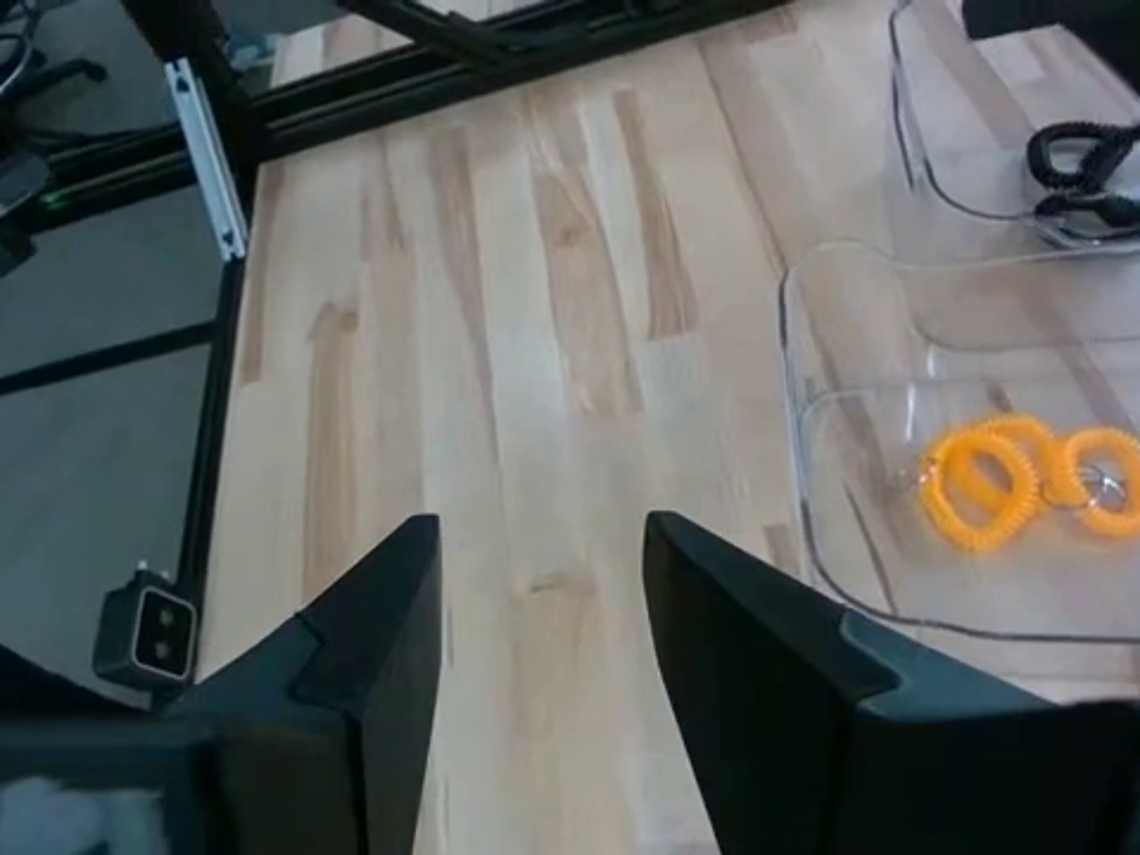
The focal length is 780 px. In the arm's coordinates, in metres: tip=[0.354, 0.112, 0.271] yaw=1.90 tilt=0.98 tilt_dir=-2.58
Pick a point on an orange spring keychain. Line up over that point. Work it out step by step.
Orange spring keychain: at (965, 442)
Going straight down, the gripper lands at: (725, 804)
Gap right in the image ~ 0.135 m
Gap up in the image ~ 0.146 m
Image right, in the arm's axes = (cos(yaw), sin(yaw)) = (cos(1.90), sin(1.90)) = (-0.323, 0.946)
Image up, in the arm's axes = (-sin(yaw), cos(yaw)) = (-0.946, -0.323)
Move = gap right * image right + gap up * image up = 0.135 * (-0.323, 0.946) + 0.146 * (-0.946, -0.323) = (-0.182, 0.081) m
New position = tip + move = (0.354, 0.112) + (-0.182, 0.081) = (0.172, 0.193) m
Length of the move = sqrt((-0.182)**2 + 0.081**2) = 0.199 m
Already lined up (within 0.02 m)? 0.199 >= 0.02, so no
